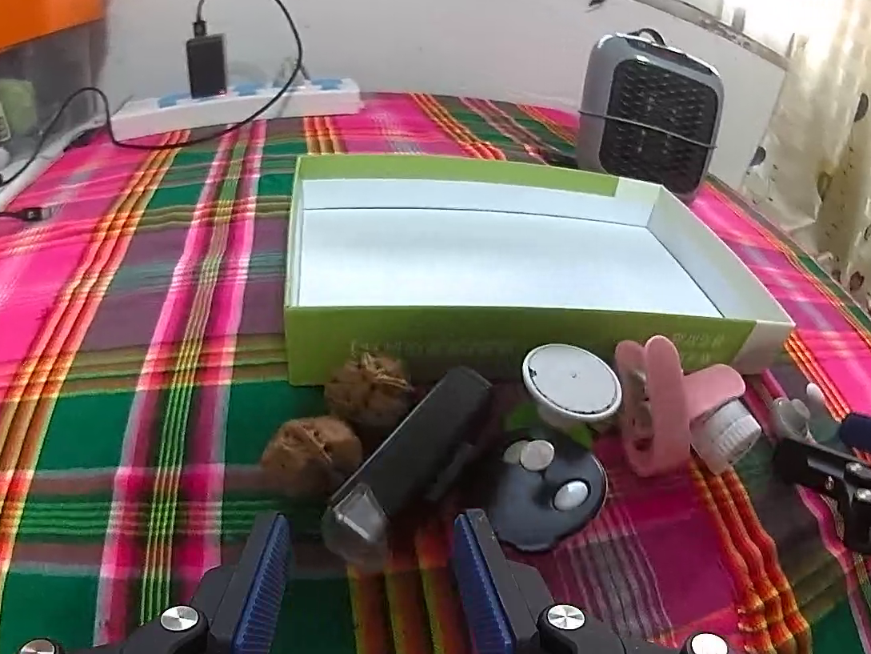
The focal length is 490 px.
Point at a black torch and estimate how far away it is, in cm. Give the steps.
Position in the image: (411, 463)
Endpoints: (383, 443), (441, 494)
Apparent size = sqrt((441 - 383)^2 + (494 - 443)^2) = 77 px
Real size: about 2.1 cm
Distance = focal length * real size / apparent size = 490 * 2.1 / 77 = 13.4 cm
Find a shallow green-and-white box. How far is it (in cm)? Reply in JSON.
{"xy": [411, 335], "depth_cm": 17.5}
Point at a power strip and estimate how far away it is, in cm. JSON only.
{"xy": [235, 106], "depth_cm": 40.5}
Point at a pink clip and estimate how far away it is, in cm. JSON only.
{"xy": [663, 407], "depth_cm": 14.7}
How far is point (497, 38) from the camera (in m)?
0.500
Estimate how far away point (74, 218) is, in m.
0.275
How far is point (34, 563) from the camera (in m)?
0.125
